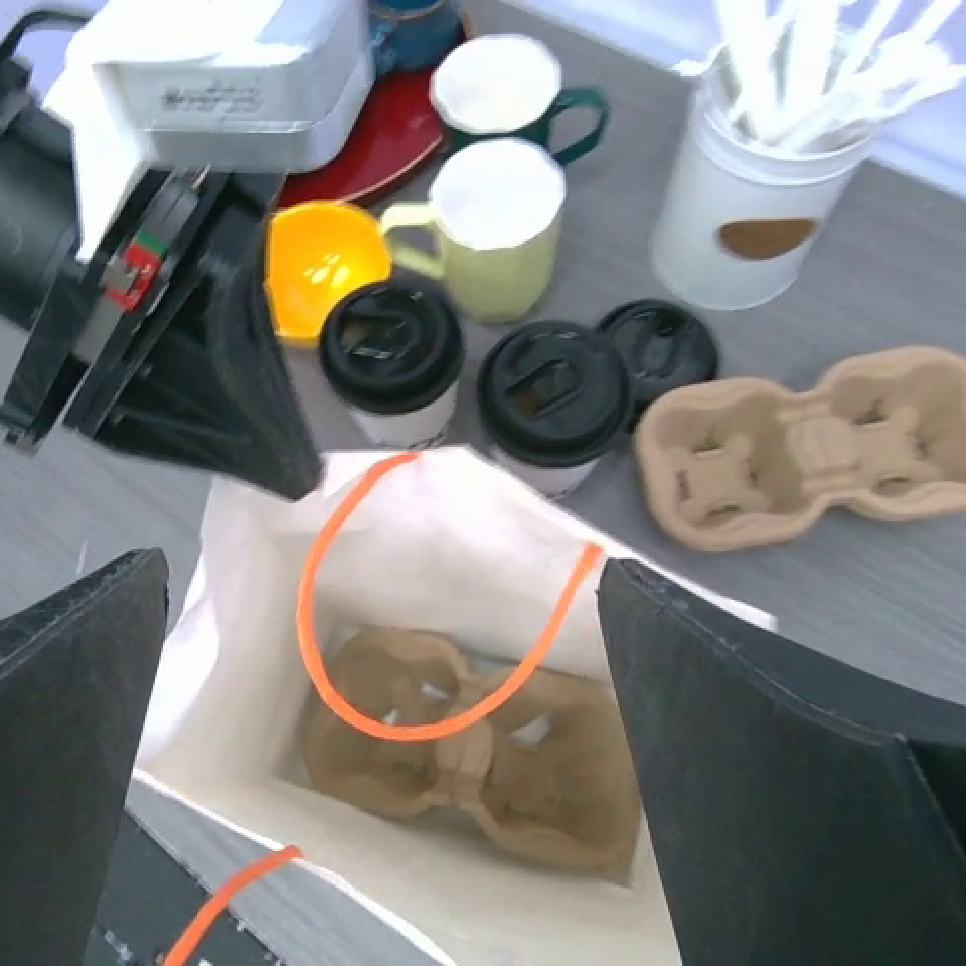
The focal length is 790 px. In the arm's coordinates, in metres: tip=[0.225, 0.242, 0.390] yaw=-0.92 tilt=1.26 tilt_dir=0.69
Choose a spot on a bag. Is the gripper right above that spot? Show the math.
Bag: at (433, 544)
Spot straight below the gripper: (466, 735)
Gap right in the picture ≈ -0.004 m
Gap up in the picture ≈ 0.067 m
Picture right, in the arm's axes = (cos(yaw), sin(yaw)) = (cos(-0.92), sin(-0.92)) = (0.606, -0.796)
Picture up, in the arm's axes = (-sin(yaw), cos(yaw)) = (0.796, 0.606)
Move = gap right × picture right + gap up × picture up = -0.004 × (0.606, -0.796) + 0.067 × (0.796, 0.606) = (0.051, 0.044) m
New position = tip + move = (0.225, 0.242) + (0.051, 0.044) = (0.276, 0.286) m
Distance to move = √(0.051² + 0.044²) = 0.067 m
Lined up (within 0.02 m)? 0.067 ≥ 0.02, so no
